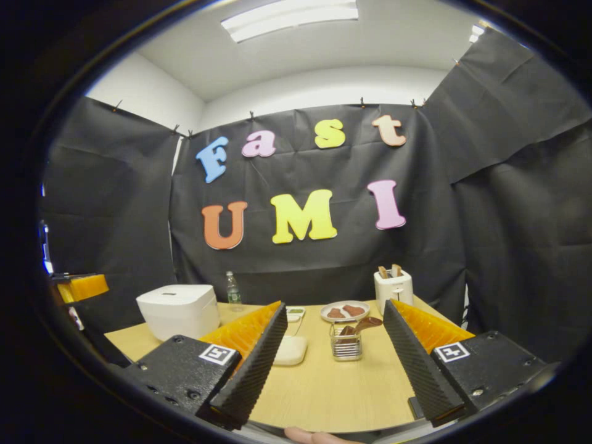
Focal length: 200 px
depth reading for the spot at (x=267, y=100): 183.0 cm
depth reading for the toaster at (x=392, y=287): 57.6 cm
depth reading for the wooden spoon at (x=361, y=325): 36.8 cm
depth reading for the spot at (x=321, y=344): 47.3 cm
depth reading for the spot at (x=481, y=254): 65.5 cm
depth reading for the spot at (x=276, y=163): 119.1 cm
the spot at (x=402, y=354) camera depth: 8.5 cm
